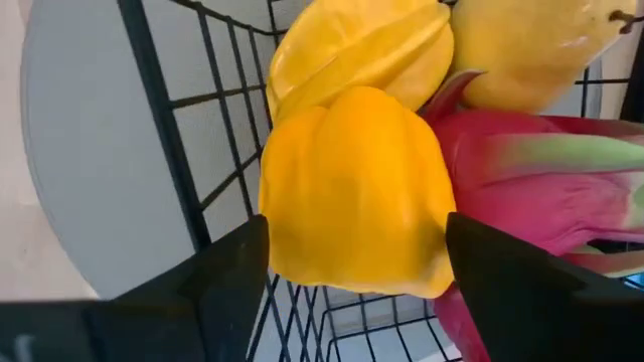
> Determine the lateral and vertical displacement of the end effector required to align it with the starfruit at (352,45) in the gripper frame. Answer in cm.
Right: 0.5 centimetres, up: 6.1 centimetres.
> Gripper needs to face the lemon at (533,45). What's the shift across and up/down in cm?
Right: 8.7 centimetres, up: 6.2 centimetres.
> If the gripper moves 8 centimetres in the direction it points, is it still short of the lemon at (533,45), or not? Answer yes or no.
No.
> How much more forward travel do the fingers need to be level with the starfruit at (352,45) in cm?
About 7.4 centimetres.
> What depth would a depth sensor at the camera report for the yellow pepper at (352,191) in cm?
About 10.7 centimetres.
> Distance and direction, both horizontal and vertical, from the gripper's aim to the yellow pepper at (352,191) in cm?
Right: 0.0 centimetres, up: 1.5 centimetres.
